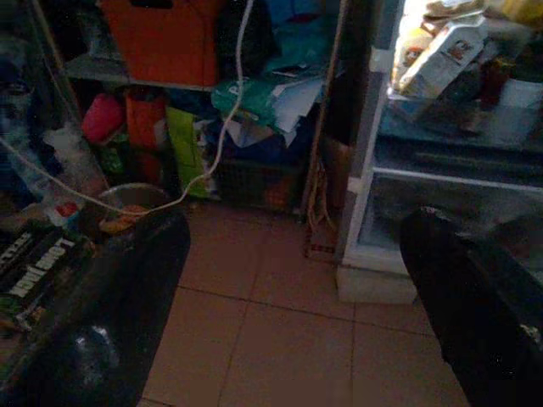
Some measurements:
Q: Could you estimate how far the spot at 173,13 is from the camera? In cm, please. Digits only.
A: 72.6
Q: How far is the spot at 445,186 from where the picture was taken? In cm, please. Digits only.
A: 71.8
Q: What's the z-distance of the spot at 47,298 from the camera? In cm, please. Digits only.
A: 78.9
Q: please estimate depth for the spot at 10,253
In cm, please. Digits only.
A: 81.8
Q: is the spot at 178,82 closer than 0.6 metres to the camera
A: No
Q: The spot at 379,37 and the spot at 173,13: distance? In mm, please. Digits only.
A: 441
